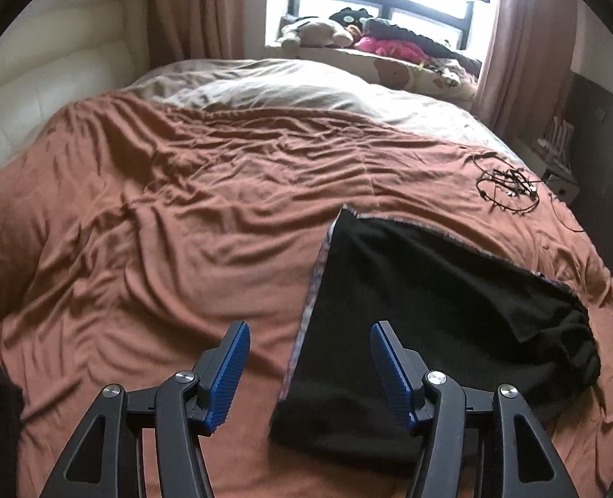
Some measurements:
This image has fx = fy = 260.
The surface at x=251, y=370 has a depth from the camera of 0.240 metres.
The image puts the surface at x=389, y=58 at a depth of 1.088 metres.
The distance between the lens and the surface at x=181, y=399 is 0.062 metres.
